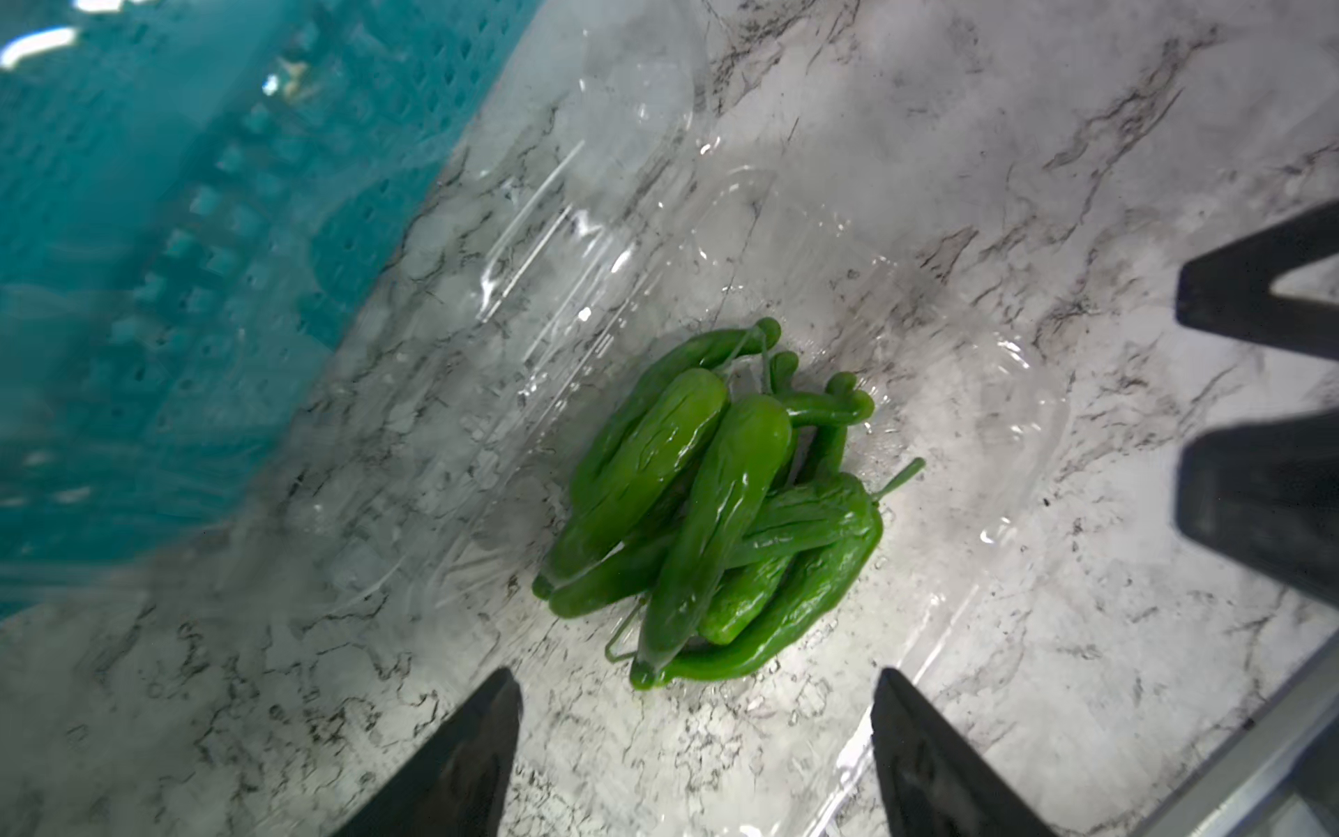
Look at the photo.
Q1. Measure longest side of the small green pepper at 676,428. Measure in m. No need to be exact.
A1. I'd guess 0.08 metres.

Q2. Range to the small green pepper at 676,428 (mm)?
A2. Roughly 140 millimetres.

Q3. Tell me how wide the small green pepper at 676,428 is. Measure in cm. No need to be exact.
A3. Something like 2 centimetres.

